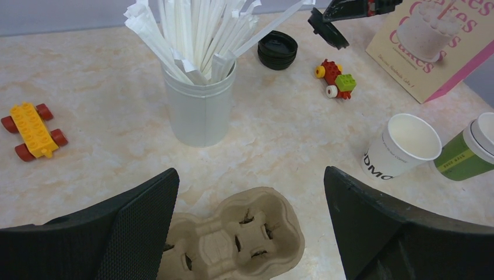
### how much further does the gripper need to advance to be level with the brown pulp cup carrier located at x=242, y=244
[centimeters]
Depth-wise, along the approach, the brown pulp cup carrier located at x=242, y=244 lies in front of the fingers by 3 centimeters.

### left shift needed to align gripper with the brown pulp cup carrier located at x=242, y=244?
yep

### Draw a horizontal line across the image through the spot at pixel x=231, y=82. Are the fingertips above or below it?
In the image, the fingertips are below the spot at pixel x=231, y=82.

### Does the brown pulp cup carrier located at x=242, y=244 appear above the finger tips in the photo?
Nope.

